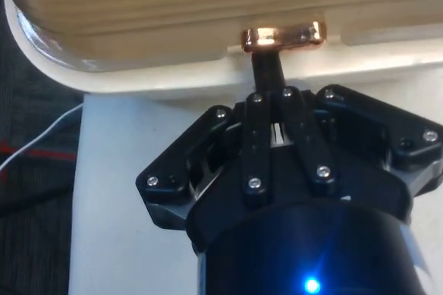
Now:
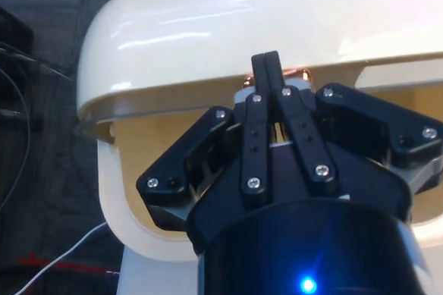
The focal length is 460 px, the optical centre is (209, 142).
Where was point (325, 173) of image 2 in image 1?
moved
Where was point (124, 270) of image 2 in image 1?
[82, 147]
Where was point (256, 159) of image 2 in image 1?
moved
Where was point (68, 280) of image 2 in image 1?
[43, 167]
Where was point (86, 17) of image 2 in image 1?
out of view
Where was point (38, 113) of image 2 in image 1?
out of view
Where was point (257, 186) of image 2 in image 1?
moved
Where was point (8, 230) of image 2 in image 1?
out of view
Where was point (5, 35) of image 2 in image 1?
out of view
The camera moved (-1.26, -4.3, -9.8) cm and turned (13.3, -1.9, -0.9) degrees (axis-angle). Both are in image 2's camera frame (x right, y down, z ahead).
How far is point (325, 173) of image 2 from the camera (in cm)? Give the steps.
Match in image 1: it moved, so can't triangulate
Estimated depth ≈ 13.9 cm
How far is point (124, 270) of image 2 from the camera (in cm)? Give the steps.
Match in image 1: (82, 147)
Lens distortion: small
Without the rotation = (82, 147) rotated by (-13.3, 1.9, 0.9) degrees = (94, 254)
Parallax in x = 94 - 124 = -30 px
Pixels from centre = 94 - 209 = -115 px
Depth = (focal length * move right - pixels from centre * move ahead) / parallax = (460 * (-1.26) - (-115) * (-9.8)) / (-30) = (-579.6 - 1127) / (-30) = -1706.6 / (-30) = 56.9 cm
